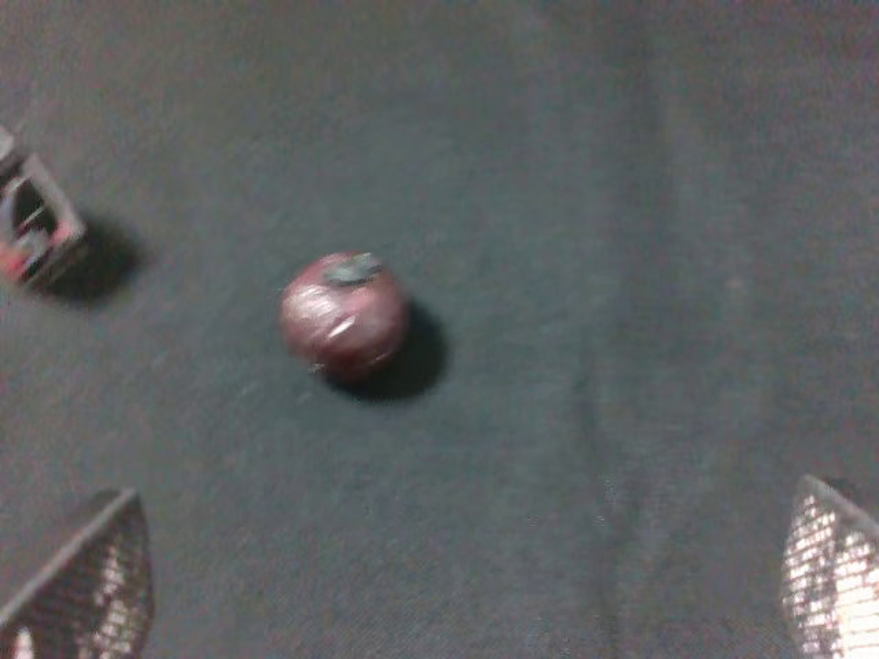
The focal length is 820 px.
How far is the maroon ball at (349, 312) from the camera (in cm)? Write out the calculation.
Actual span ~ 5.6 cm
Edges: (297, 354), (393, 277)
Span in the image = sqrt((393 - 297)**2 + (354 - 277)**2) = 123 px
Depth = focal length * actual span / span in the image = 820 * 5.6 / 123 = 37.3 cm
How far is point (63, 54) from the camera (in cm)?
50.1
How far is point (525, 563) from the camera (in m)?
0.365
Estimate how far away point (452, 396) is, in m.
0.400
